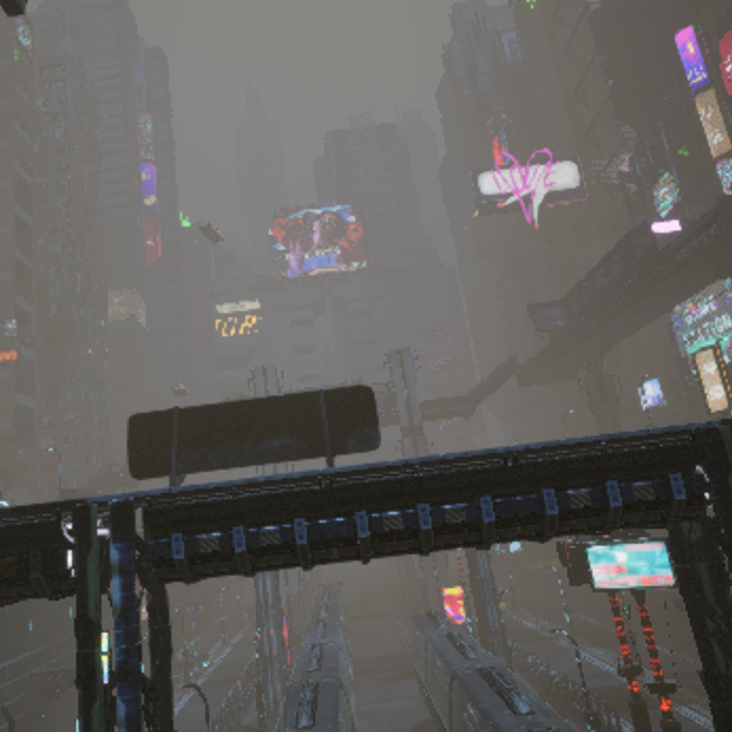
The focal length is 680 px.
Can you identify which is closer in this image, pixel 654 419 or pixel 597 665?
pixel 597 665

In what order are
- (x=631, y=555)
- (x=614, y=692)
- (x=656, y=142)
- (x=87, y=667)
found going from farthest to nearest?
(x=656, y=142)
(x=614, y=692)
(x=631, y=555)
(x=87, y=667)

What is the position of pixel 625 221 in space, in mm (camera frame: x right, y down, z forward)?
(29242, -17007, 80947)

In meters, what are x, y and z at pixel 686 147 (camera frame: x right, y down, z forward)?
(26.77, -18.84, 59.94)

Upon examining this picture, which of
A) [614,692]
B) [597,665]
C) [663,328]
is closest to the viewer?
[614,692]

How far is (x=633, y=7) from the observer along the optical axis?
64.1 meters

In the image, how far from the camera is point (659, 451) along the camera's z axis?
15.2 m

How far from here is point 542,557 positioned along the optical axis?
76.8 m

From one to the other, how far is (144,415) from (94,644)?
801 cm

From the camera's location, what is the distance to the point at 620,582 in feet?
76.5

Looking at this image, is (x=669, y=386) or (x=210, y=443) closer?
(x=210, y=443)

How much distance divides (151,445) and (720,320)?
49.9 meters

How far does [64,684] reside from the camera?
36.7m

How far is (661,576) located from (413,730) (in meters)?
24.0

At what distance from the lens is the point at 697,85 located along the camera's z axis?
55.6 metres

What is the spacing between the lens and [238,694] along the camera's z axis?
1818 inches

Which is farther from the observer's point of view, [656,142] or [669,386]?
[669,386]

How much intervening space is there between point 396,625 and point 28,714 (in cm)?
4522

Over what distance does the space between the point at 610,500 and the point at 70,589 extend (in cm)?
1195

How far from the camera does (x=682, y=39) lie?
56610 mm

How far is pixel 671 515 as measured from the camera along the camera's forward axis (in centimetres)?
1544

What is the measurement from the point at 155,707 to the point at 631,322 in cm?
4901

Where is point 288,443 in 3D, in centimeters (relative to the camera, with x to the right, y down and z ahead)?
(-248, 230, 2072)
